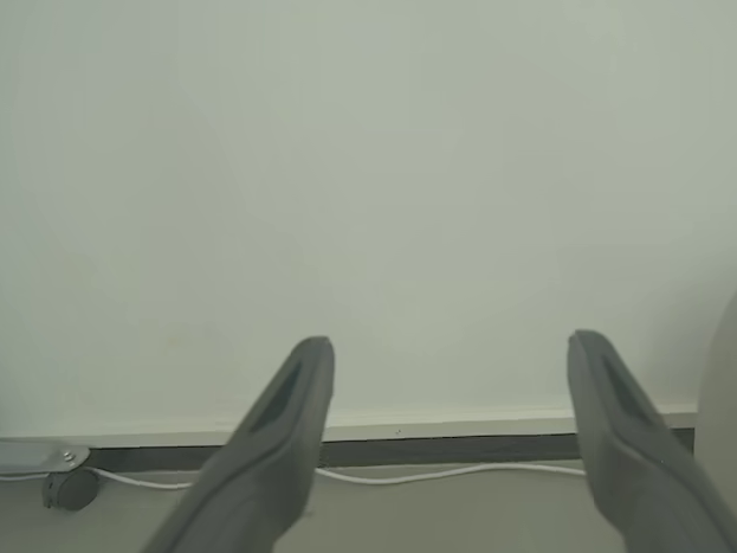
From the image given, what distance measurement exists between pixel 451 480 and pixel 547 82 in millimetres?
463

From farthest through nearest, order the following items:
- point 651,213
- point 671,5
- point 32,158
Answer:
point 32,158 > point 651,213 > point 671,5

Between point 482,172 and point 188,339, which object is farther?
point 188,339

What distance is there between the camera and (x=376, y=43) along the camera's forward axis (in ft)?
1.66

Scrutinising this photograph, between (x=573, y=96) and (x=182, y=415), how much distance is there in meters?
0.62

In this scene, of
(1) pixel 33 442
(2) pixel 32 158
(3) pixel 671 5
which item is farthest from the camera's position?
(1) pixel 33 442

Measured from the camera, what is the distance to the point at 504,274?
58.5cm

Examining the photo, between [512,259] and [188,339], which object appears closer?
[512,259]

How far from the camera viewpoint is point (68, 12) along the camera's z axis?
22.13 inches

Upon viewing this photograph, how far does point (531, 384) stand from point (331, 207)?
0.966 feet

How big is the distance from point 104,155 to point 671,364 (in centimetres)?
62.4

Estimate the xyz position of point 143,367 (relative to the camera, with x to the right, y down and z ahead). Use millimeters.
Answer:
(-280, 115, 768)

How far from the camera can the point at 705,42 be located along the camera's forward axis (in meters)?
0.44

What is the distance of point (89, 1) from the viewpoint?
552 mm

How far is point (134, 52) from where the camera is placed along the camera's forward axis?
1.856 feet

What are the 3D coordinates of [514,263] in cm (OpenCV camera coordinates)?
(14.5, -1.4, 57.7)

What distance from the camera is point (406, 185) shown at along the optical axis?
0.56m

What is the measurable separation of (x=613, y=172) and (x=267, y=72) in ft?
1.06

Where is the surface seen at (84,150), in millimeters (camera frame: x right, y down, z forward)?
(-283, -126, 629)

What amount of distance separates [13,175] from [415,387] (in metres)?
0.49

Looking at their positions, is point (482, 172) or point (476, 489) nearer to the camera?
point (482, 172)

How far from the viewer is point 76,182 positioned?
0.65 meters

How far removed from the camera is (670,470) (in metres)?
0.07
